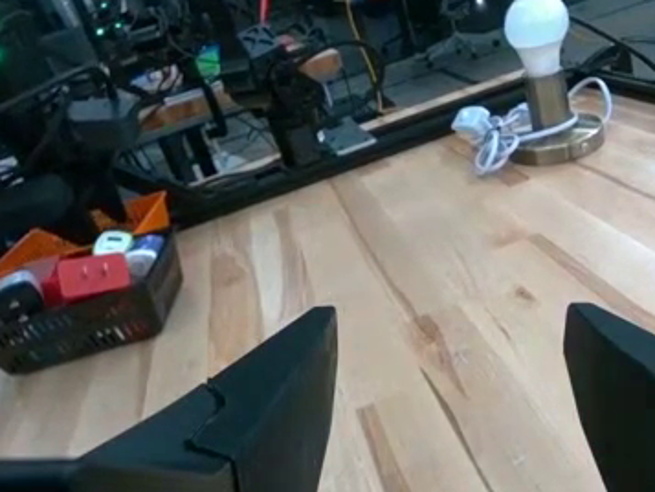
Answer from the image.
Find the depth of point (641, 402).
Approx. 75 mm.

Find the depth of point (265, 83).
Approx. 657 mm.

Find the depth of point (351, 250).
Approx. 527 mm.

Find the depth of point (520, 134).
Approx. 582 mm.

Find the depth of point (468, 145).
Approx. 666 mm.

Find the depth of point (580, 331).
Approx. 93 mm.

